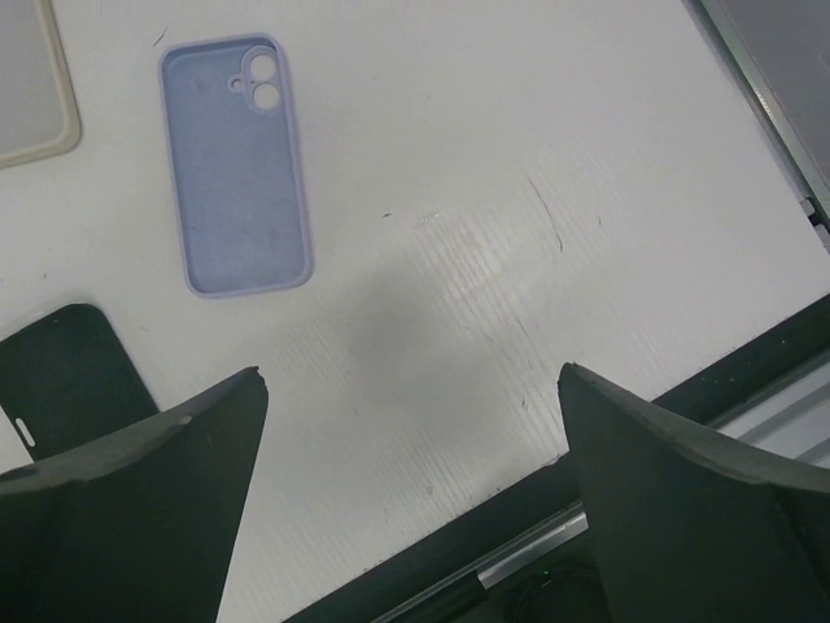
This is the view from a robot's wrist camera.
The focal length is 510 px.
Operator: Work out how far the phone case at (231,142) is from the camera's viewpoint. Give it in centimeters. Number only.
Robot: 30.1
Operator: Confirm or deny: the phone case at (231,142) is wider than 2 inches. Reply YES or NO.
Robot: YES
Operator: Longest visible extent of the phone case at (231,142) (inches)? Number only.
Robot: 6.0
